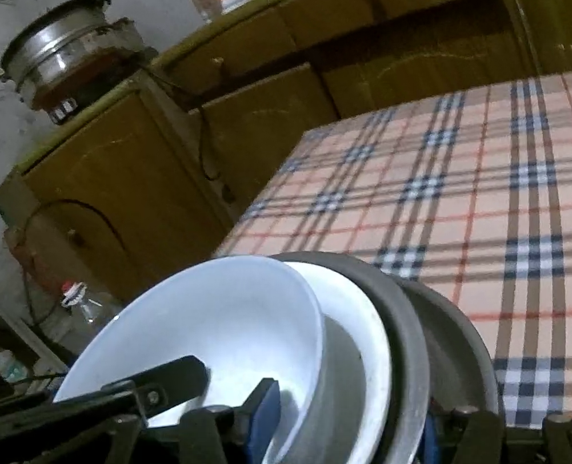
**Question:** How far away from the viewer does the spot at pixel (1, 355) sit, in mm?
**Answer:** It's about 1098 mm away.

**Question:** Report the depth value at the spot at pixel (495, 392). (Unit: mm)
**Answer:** Depth: 163 mm.

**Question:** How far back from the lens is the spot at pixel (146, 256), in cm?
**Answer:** 112.5 cm, roughly.

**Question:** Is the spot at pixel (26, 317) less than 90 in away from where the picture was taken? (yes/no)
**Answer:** Yes

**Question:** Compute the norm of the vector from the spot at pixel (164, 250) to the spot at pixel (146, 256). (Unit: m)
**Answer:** Around 0.054 m.

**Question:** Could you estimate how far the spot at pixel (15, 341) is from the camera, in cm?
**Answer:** Estimated at 114.4 cm.

